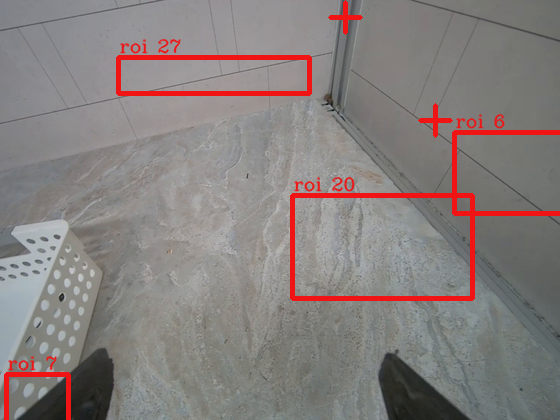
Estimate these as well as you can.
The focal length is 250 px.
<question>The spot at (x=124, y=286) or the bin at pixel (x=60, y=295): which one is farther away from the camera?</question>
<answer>the spot at (x=124, y=286)</answer>
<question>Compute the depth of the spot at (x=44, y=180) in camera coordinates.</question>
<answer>roughly 42.5 centimetres</answer>
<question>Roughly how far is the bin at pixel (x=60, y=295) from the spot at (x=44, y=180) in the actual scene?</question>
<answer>roughly 32.5 centimetres</answer>
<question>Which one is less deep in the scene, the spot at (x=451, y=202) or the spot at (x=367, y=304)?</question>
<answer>the spot at (x=367, y=304)</answer>
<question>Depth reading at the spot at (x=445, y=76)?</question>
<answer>roughly 34.8 centimetres</answer>
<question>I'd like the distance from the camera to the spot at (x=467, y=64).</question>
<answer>roughly 31.9 centimetres</answer>
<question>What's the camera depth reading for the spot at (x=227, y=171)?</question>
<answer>roughly 41.5 centimetres</answer>
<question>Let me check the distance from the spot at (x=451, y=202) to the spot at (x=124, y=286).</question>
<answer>roughly 46.0 centimetres</answer>
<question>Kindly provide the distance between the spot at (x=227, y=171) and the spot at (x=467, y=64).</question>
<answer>roughly 34.3 centimetres</answer>
